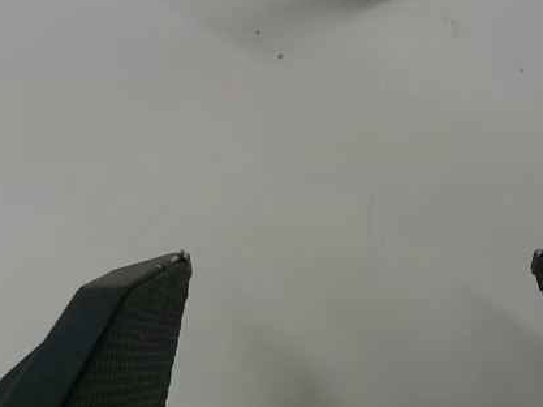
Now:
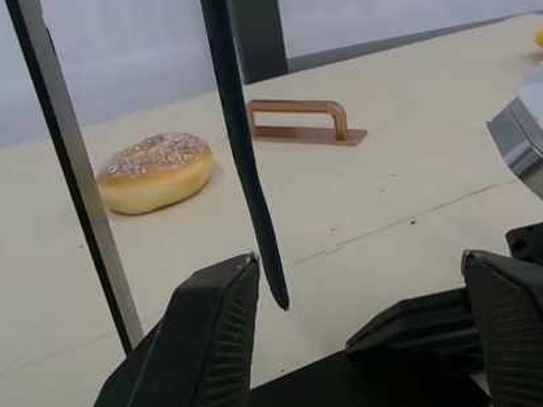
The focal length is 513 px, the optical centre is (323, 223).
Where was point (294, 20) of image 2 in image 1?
out of view
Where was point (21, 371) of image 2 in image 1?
[202, 24]
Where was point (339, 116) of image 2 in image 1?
out of view
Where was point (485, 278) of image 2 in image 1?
on the gripper
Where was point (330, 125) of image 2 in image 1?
out of view
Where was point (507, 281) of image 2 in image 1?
on the gripper
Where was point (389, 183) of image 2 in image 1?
out of view
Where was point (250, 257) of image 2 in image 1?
on the gripper
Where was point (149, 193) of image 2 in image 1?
out of view
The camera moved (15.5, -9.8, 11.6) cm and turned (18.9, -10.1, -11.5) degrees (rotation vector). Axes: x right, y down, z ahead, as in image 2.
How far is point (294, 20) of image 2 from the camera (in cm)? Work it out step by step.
Same point in image 1: out of view, so can't triangulate
Estimated depth ~ 80.4 cm
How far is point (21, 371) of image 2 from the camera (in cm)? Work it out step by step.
Same point in image 1: (202, 24)
Lens distortion: small
Corrected for the turn = (202, 24) rotated by (-18.9, 10.1, 11.5) degrees = (322, 194)
Disparity in x = 322 - 21 = 301 px
Pixels from centre = 322 - 323 = -1 px
Depth = (focal length * move right - pixels from centre * move ahead) / disparity = (513 * 15.5 - (-1) * 11.6) / 301 = (7951.5 - (-11.6)) / 301 = 7963.1 / 301 = 26.5 cm
